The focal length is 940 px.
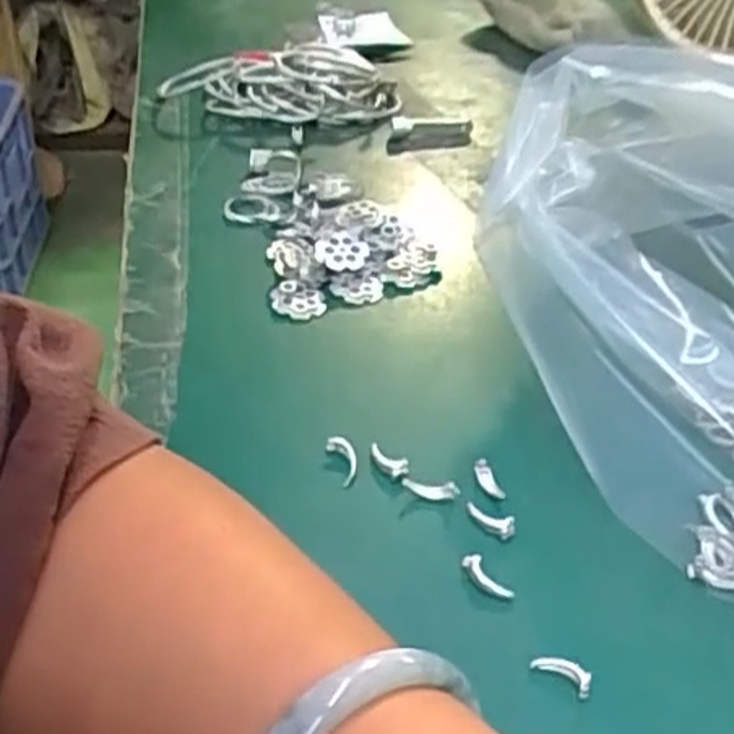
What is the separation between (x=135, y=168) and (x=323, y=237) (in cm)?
13.5

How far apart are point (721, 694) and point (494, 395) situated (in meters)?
0.152

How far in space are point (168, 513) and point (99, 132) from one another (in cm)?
174.6

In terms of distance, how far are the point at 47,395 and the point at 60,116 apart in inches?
70.85

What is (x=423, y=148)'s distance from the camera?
1.874 ft

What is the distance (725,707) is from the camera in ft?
0.971

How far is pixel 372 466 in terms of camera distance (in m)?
0.368

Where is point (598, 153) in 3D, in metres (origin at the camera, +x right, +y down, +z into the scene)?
(0.099, -0.092, 0.407)

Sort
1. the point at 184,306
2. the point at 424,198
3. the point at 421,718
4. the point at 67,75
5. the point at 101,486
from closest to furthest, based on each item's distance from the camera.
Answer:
the point at 421,718
the point at 101,486
the point at 184,306
the point at 424,198
the point at 67,75

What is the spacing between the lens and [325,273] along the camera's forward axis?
455mm

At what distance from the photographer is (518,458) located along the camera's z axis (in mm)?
383

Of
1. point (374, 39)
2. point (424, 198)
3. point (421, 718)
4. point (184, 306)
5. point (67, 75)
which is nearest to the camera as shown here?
point (421, 718)

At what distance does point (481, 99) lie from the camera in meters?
0.626

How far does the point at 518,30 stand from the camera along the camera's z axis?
686mm

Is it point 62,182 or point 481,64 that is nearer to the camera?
point 481,64

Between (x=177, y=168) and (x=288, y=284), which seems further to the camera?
(x=177, y=168)

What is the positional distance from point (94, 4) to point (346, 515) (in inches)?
64.12

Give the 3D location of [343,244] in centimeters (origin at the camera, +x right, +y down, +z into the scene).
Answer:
(-1.2, -6.0, 46.2)

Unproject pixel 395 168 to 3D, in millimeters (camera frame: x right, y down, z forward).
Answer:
(17, -117, 555)

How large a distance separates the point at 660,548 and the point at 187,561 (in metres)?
0.187

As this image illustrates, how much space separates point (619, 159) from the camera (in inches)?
16.02

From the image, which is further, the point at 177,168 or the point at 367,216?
the point at 177,168

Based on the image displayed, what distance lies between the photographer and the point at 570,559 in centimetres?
33.9
